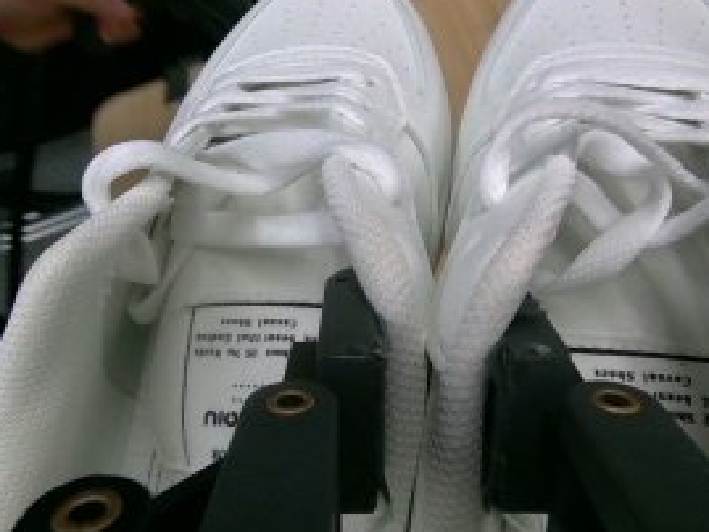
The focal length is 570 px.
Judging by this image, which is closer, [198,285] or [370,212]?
[370,212]

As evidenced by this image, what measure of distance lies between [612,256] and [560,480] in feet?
0.21

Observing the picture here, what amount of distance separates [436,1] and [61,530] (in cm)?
46.0

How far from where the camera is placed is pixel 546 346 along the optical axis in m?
0.08

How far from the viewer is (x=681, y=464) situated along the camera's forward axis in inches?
2.39

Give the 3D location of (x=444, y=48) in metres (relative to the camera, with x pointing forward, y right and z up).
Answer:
(0.415, 0.065, 0.157)

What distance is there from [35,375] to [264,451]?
5.9 cm

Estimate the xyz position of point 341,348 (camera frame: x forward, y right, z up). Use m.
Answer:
(0.083, -0.002, -0.012)

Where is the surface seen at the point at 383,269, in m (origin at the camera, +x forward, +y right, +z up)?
(0.098, 0.005, -0.001)

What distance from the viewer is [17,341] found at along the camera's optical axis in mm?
100

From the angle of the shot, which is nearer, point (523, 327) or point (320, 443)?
point (320, 443)

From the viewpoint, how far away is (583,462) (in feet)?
0.22

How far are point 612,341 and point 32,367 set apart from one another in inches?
5.10

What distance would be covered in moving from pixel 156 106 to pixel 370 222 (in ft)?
1.33

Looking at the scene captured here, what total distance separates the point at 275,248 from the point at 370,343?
0.259ft

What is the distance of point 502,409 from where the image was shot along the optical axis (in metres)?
0.08

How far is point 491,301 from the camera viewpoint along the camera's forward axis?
0.09m

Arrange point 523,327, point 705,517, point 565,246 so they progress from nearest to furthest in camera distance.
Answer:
point 705,517 → point 523,327 → point 565,246

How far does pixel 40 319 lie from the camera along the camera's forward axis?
0.10 meters

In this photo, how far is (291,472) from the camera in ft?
0.20

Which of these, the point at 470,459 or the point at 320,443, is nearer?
the point at 320,443

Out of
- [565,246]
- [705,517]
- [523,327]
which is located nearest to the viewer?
[705,517]

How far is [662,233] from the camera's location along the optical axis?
0.409ft
